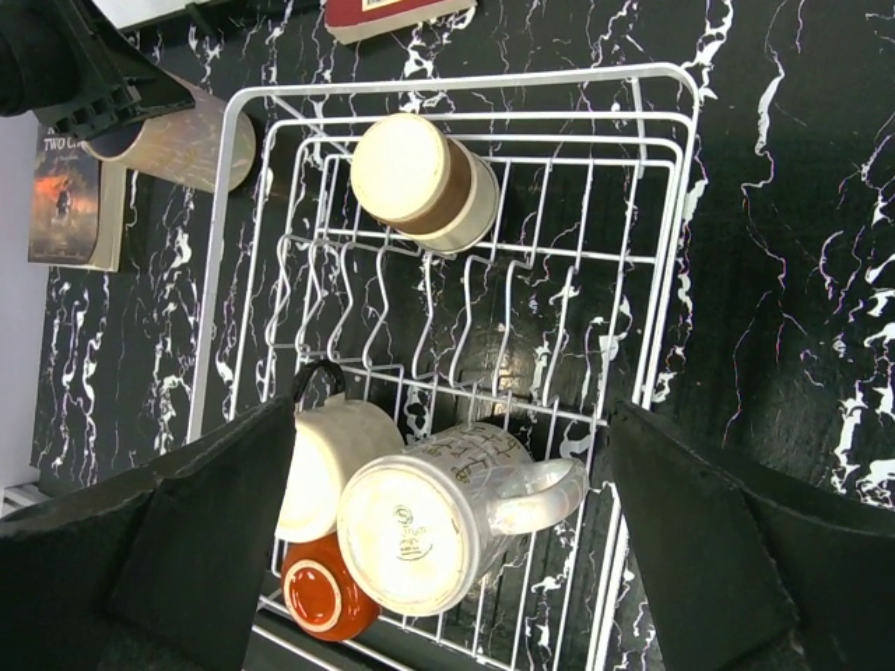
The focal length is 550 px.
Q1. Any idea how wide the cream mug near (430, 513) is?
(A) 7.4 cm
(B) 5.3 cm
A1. A

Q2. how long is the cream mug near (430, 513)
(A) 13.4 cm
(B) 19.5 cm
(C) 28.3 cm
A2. A

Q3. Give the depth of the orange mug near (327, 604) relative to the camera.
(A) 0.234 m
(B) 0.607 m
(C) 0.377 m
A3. C

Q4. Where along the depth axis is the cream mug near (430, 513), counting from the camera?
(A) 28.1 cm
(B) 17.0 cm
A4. A

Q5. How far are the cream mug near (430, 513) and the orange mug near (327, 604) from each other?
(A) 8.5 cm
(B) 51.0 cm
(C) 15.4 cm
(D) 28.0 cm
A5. C

